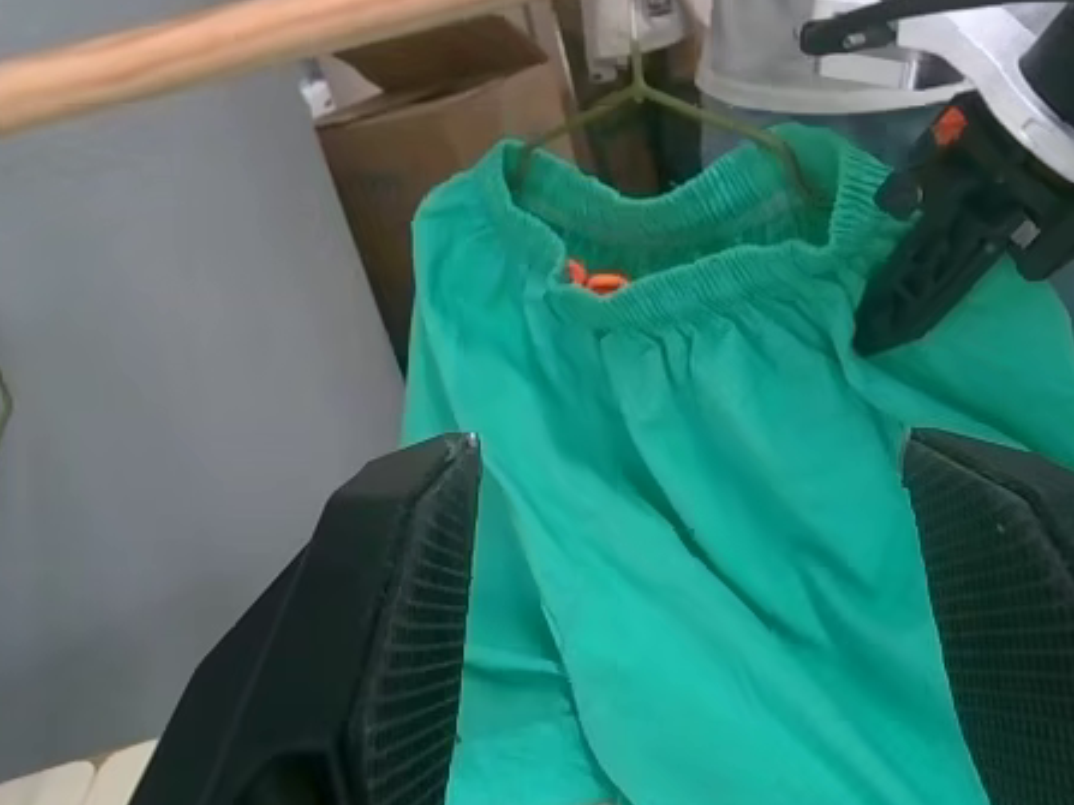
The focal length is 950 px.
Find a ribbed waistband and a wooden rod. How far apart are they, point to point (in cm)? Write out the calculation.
Ribbed waistband: pixel (765, 224), depth ≈ 38.7 cm
Wooden rod: pixel (6, 97), depth ≈ 42.4 cm
Offset in the image plane ≈ 34.4 cm
Depth offset = 42.4 − 38.7 = 3.7 cm
Straight-line distance = √(offset in the image plane² + depth offset²) = √(34.4² + 3.7²) = 34.6 cm
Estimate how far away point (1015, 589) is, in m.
0.079
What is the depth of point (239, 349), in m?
0.819
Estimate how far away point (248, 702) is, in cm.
6.3
